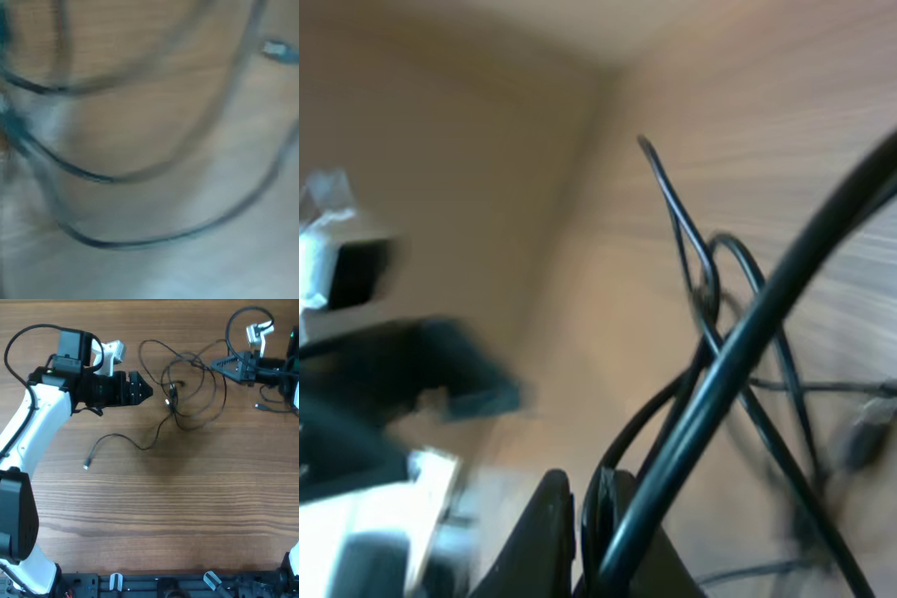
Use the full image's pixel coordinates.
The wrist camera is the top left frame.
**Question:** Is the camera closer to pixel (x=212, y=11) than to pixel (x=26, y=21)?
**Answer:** nope

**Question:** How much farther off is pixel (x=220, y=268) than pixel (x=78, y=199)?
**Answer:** 0.085 m

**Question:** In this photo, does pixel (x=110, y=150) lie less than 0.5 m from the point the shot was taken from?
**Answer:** yep

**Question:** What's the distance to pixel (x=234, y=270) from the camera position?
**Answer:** 0.367 m

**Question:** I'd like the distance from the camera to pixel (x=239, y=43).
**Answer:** 0.368 m

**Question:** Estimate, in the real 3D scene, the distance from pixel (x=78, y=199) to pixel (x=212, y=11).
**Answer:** 0.150 m

